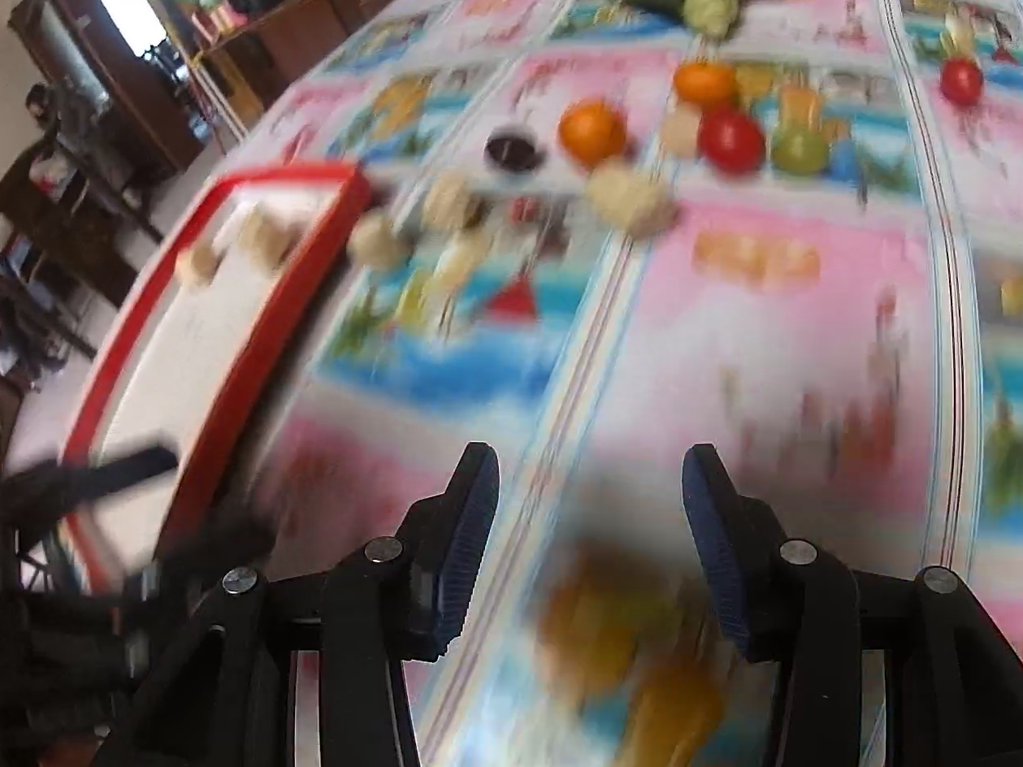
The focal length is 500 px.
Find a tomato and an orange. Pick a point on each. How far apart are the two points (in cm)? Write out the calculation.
Tomato: pixel (730, 140), depth ≈ 20.2 cm
Orange: pixel (590, 129), depth ≈ 21.8 cm
Offset across the image ≈ 6.2 cm
Depth offset = 21.8 − 20.2 = 1.6 cm
Total distance = √(offset across the image² + depth offset²) = √(6.2² + 1.6²) = 6.4 cm
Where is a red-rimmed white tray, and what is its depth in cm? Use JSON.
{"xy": [184, 364], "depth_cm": 24.7}
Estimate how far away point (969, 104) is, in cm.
21.3
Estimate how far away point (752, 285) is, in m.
0.186
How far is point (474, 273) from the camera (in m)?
0.224
